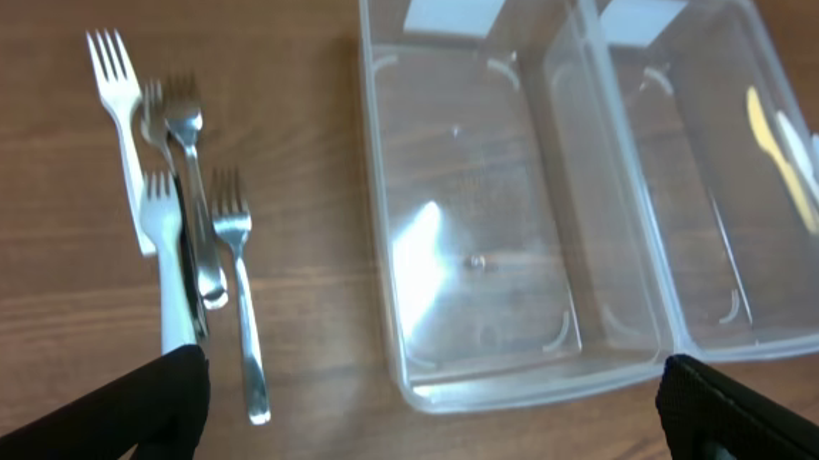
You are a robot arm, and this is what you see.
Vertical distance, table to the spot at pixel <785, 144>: 8 centimetres
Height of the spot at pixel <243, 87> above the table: 0 centimetres
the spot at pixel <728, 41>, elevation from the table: 7 centimetres
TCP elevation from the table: 25 centimetres
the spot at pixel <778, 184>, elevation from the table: 6 centimetres
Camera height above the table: 35 centimetres
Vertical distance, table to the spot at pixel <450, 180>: 0 centimetres
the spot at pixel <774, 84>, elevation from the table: 9 centimetres
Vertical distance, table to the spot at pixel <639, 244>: 9 centimetres
